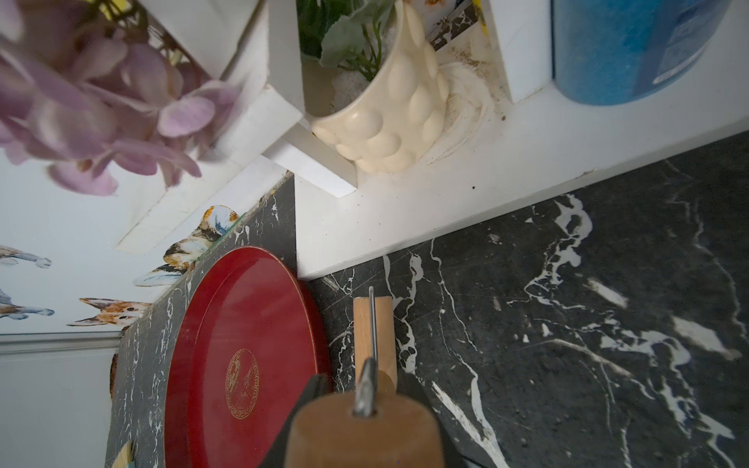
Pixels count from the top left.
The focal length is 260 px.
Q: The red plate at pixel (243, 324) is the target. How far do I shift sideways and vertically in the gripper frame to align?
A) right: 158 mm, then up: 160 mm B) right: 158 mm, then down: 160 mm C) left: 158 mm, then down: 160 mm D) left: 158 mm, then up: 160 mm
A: C
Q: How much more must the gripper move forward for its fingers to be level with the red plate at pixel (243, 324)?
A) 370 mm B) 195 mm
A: B
